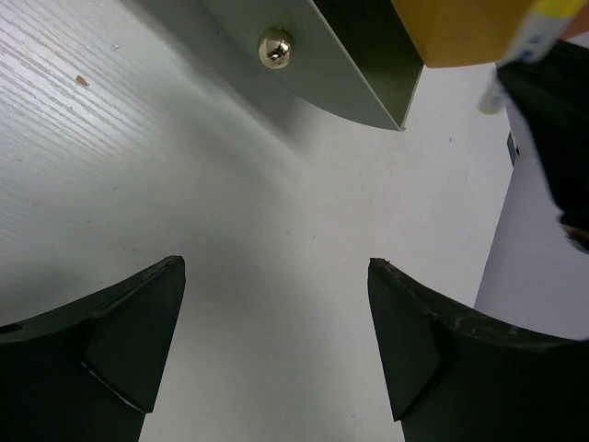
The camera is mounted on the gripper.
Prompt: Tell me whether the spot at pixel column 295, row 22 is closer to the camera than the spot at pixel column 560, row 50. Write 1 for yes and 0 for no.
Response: 0

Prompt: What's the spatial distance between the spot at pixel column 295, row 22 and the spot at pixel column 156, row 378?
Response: 189 millimeters

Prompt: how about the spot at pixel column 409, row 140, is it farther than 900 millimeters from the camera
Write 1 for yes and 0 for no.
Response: 0

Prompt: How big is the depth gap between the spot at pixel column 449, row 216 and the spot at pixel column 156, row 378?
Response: 496 millimeters

